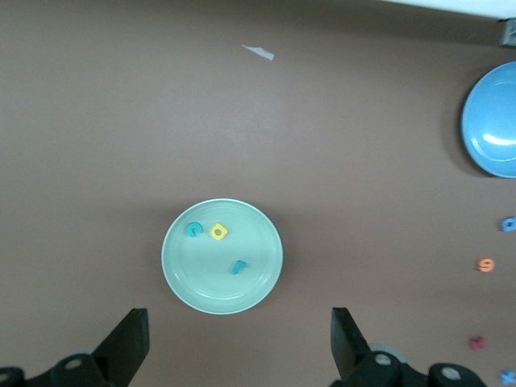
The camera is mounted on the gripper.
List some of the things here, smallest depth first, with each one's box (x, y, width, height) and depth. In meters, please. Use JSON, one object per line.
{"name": "white paper scrap", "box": [242, 44, 33, 16], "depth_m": 0.507}
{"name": "yellow letter", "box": [210, 223, 18, 17], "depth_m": 0.528}
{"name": "light green plate", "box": [162, 198, 121, 116], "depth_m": 0.535}
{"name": "blue bowl", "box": [462, 62, 54, 116], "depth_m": 0.545}

